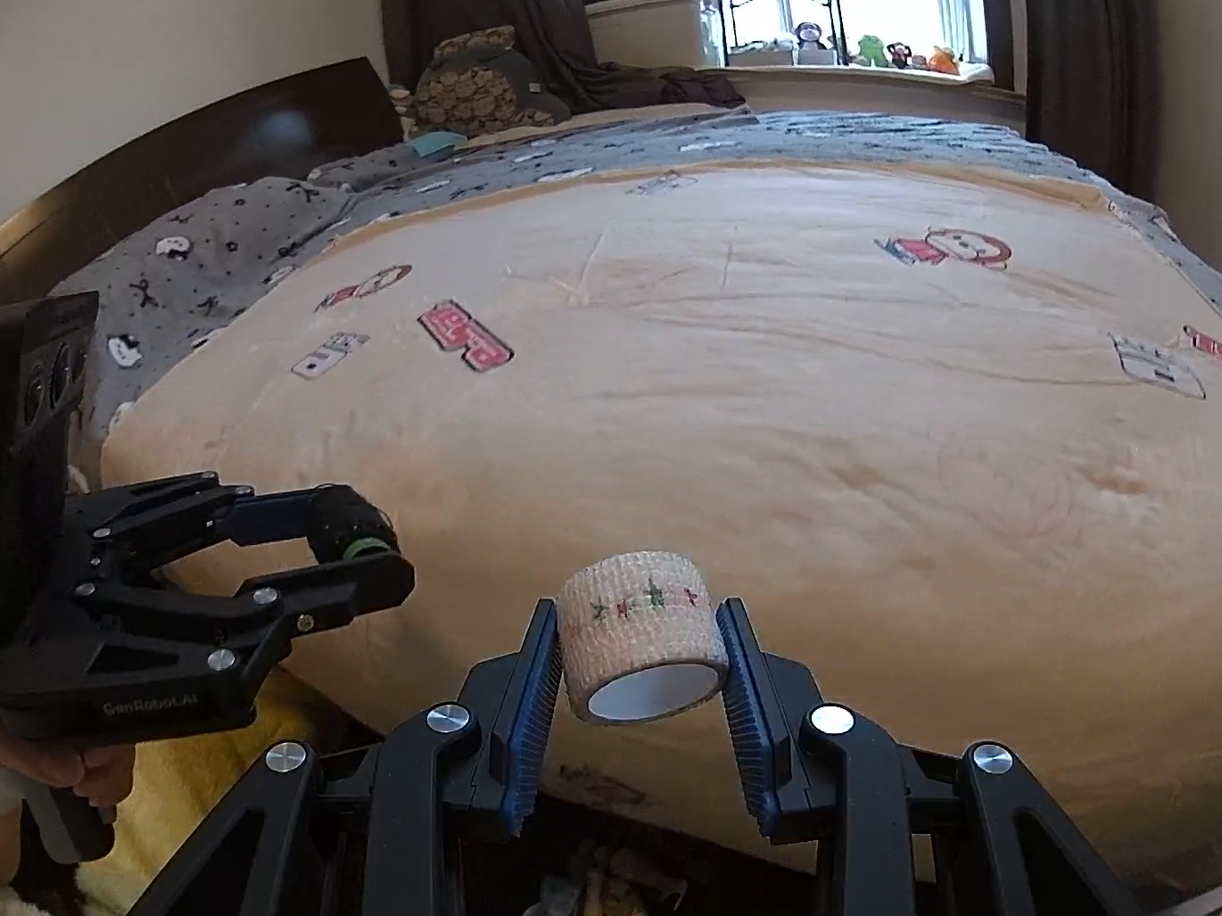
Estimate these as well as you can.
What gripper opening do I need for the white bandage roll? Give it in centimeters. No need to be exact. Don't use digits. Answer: three centimetres
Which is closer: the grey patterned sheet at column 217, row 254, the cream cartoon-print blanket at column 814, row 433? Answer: the cream cartoon-print blanket
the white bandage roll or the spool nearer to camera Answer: the white bandage roll
